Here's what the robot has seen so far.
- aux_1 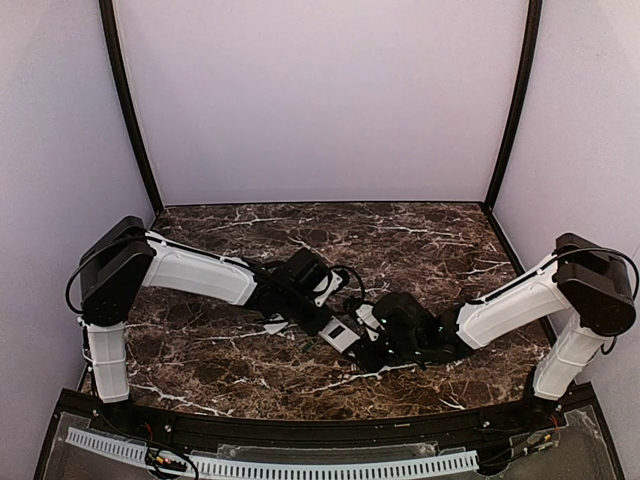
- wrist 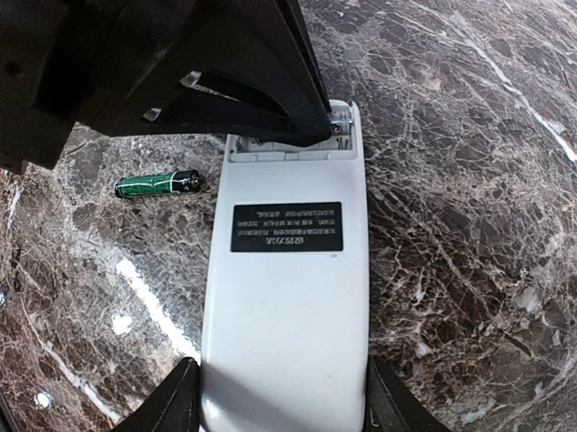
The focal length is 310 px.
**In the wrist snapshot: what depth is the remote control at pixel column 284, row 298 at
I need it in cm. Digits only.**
9.2

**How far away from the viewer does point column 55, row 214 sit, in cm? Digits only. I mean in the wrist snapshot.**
14.5

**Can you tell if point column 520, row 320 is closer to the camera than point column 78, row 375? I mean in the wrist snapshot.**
Yes.

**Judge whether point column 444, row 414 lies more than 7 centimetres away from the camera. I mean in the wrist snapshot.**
Yes.

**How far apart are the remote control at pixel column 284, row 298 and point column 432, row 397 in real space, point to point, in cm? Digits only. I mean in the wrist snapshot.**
6.9

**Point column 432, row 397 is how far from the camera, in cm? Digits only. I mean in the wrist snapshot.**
9.2

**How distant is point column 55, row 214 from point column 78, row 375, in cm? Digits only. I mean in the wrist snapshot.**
9.0

